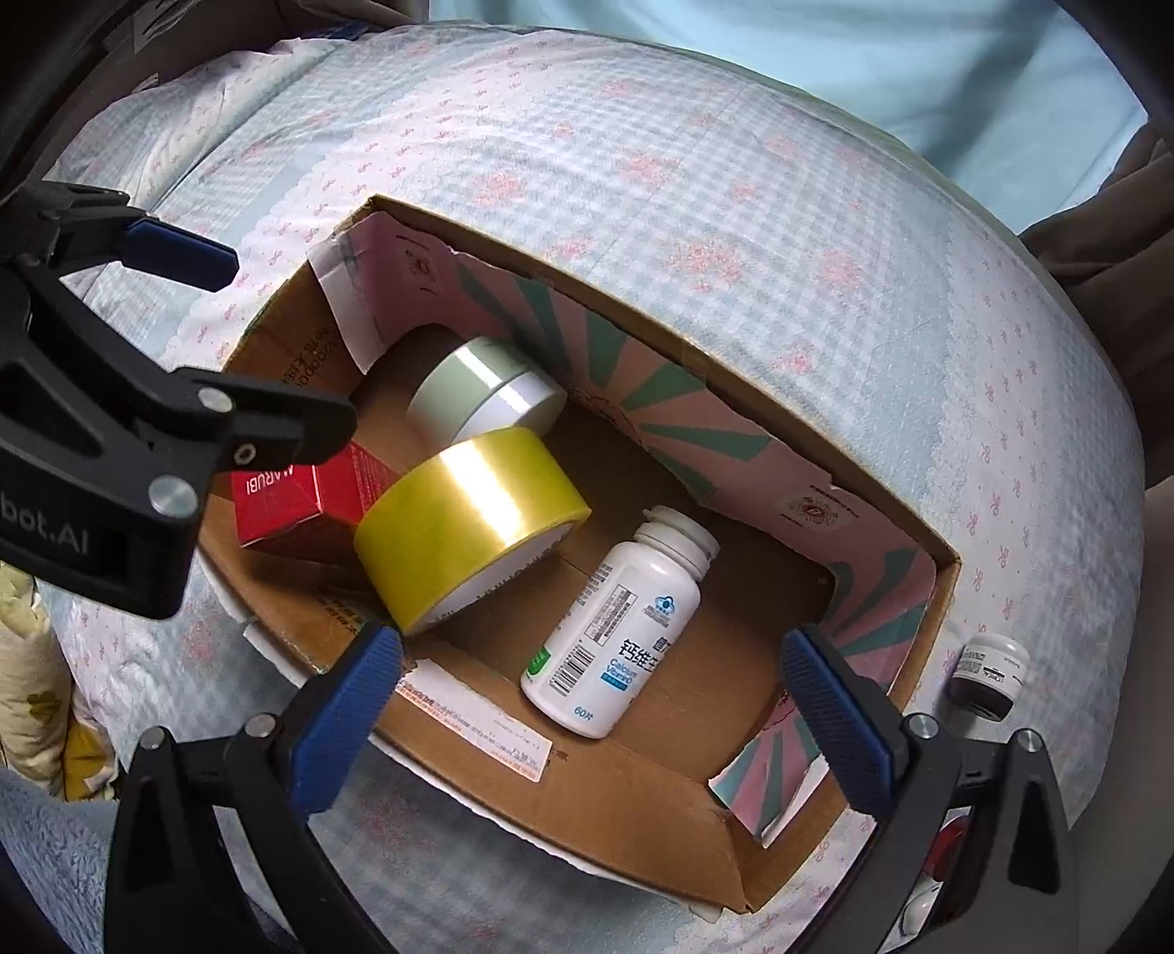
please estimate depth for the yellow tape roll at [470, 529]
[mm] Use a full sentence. The yellow tape roll at [470, 529] is at a depth of 143 mm.
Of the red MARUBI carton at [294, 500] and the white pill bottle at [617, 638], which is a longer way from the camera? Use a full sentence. Of the red MARUBI carton at [294, 500] and the white pill bottle at [617, 638], the more distant from the viewpoint is the white pill bottle.
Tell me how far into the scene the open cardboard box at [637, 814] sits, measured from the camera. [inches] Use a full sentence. The camera sees the open cardboard box at [637, 814] at a depth of 5.9 in.
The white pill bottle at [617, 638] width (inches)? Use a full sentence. Width-wise, the white pill bottle at [617, 638] comes in at 1.8 in.
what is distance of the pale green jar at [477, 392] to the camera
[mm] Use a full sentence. The camera sees the pale green jar at [477, 392] at a depth of 177 mm.
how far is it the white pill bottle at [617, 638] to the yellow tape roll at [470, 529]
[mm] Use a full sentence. The white pill bottle at [617, 638] and the yellow tape roll at [470, 529] sit about 77 mm from each other.
